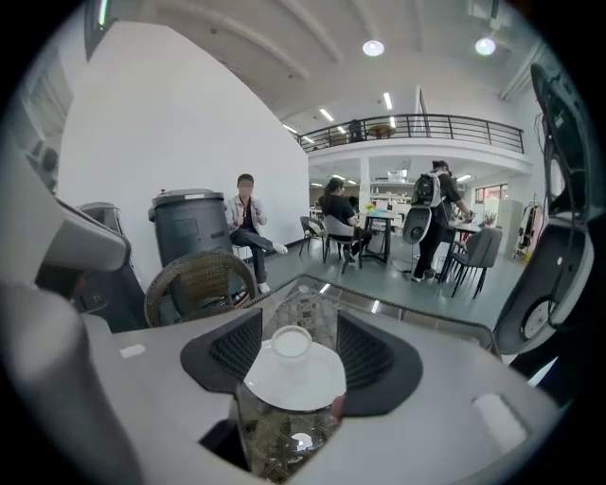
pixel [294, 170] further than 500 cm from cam no
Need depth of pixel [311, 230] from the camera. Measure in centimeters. Roughly 211.9 cm.
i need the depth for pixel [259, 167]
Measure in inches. 72.4 in, roughly.
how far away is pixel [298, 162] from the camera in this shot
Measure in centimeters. Looks like 253.8 cm.
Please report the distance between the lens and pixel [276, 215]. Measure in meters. About 2.253 m from the camera.
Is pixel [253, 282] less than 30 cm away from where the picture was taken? no
